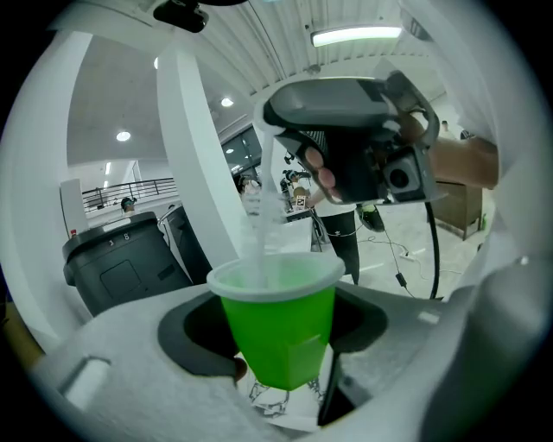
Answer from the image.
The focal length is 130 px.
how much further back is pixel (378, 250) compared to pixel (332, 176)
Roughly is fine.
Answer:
around 162 centimetres
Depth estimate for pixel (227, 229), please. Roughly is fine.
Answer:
around 58 centimetres
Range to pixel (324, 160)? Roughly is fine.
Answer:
around 10 centimetres
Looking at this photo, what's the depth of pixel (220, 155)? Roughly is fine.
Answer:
around 63 centimetres
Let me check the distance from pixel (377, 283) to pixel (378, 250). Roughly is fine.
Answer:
around 66 centimetres
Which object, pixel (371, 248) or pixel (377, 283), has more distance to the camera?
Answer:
pixel (371, 248)
